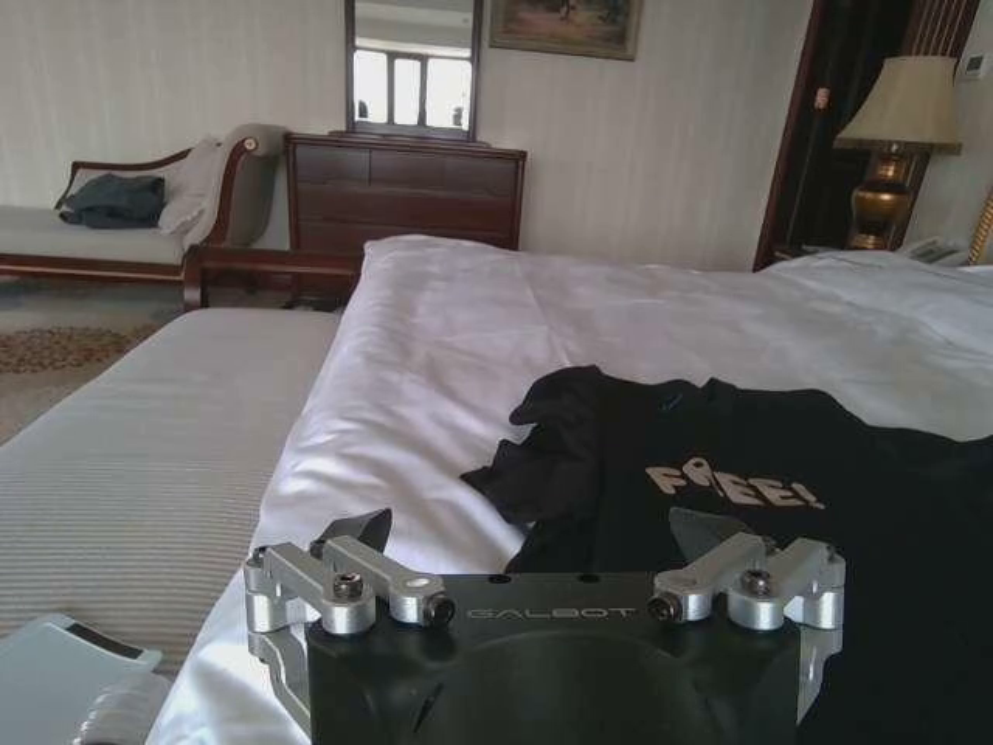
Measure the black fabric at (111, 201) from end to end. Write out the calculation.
True span ≈ 44.0 cm
Endpoints: (64, 201), (163, 201)
Apparent span = 163 - 64 = 99 px
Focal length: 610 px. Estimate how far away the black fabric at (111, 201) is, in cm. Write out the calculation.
Distance = focal length × true span / apparent span = 610 × 44.0 / 99 = 271.1 cm
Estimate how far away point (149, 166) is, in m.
3.225
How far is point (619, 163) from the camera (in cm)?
356.1
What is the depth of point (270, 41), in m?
3.154
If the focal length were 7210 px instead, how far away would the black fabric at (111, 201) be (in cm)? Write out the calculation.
Distance = focal length × true span / apparent span = 7210 × 44.0 / 99 = 3204.4 cm
